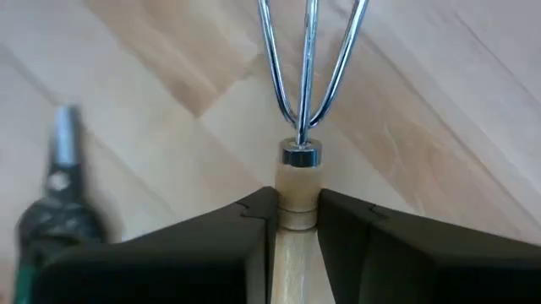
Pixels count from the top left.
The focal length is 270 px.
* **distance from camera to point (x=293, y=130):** 12.6 centimeters
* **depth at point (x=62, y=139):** 13.2 centimeters
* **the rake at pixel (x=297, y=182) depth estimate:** 9.5 centimeters
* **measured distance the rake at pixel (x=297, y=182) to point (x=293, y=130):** 3.8 centimeters
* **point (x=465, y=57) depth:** 11.4 centimeters
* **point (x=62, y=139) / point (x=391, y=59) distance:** 15.6 centimeters
